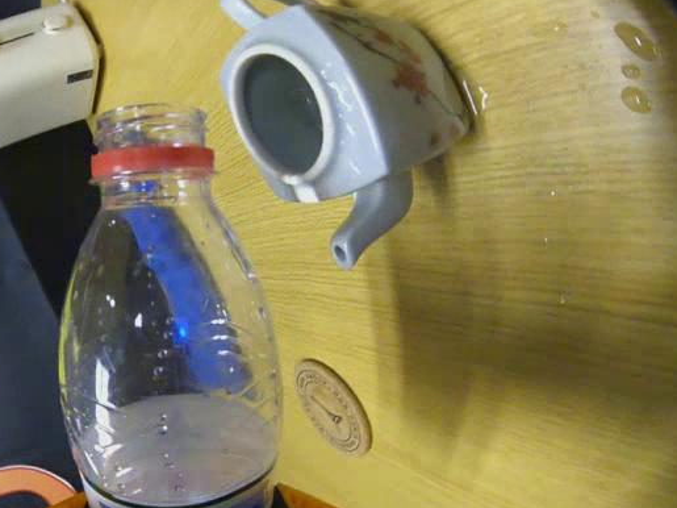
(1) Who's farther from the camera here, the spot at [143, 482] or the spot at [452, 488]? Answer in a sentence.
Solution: Of the spot at [143, 482] and the spot at [452, 488], the more distant from the viewpoint is the spot at [452, 488].
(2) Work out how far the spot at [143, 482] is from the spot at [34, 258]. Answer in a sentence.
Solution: A string stretched from the spot at [143, 482] to the spot at [34, 258] would measure 55.1 centimeters.
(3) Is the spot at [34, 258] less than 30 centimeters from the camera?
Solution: no
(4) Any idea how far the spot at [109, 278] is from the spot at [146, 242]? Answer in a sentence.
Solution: The actual distance between the spot at [109, 278] and the spot at [146, 242] is close to 1.2 centimeters.
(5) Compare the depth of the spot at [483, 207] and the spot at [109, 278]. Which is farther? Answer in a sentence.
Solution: Of the spot at [483, 207] and the spot at [109, 278], the one farther from the camera is the spot at [483, 207].
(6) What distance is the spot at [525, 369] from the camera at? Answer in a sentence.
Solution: The spot at [525, 369] appears at a camera distance of 17.8 centimeters.
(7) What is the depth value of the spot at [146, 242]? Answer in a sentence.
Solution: In this image, the depth of the spot at [146, 242] is roughly 8.1 centimeters.
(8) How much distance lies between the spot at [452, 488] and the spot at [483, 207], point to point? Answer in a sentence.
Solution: The 3D distance between the spot at [452, 488] and the spot at [483, 207] comes to 20.4 centimeters.
